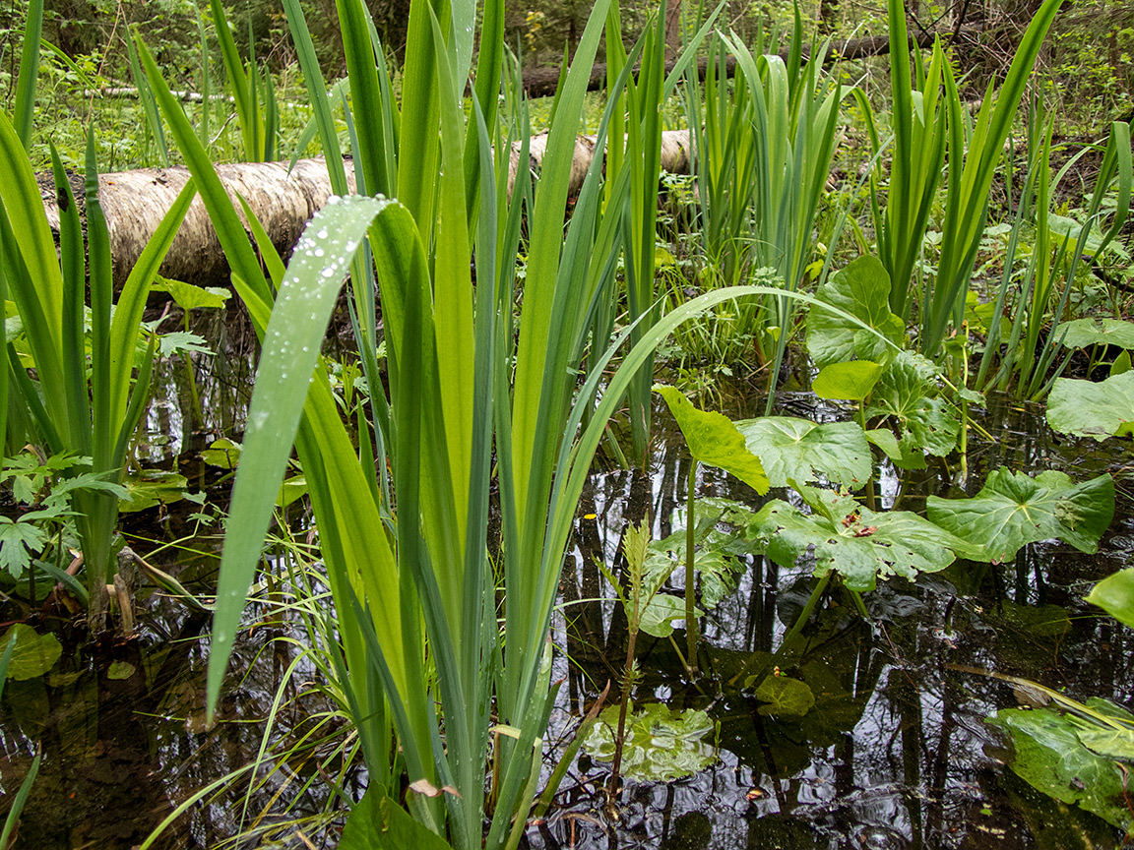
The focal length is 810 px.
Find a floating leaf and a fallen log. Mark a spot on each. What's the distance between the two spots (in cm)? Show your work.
Floating leaf: at (851, 539), depth ≈ 79.8 cm
Fallen log: at (267, 203), depth ≈ 166.5 cm
Offset in the image plane ≈ 106.8 cm
Depth offset = 166.5 - 79.8 = 86.7 cm
Distance = sqrt(offset in the image plane^2 + depth offset^2) = sqrt(106.8^2 + 86.7^2) = 137.6 cm
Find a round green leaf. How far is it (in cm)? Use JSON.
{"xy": [808, 450], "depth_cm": 85.8}
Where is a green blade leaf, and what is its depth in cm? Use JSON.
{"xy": [281, 401], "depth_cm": 34.6}
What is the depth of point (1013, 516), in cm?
87.6
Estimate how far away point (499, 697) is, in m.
0.631
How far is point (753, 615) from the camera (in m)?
0.912
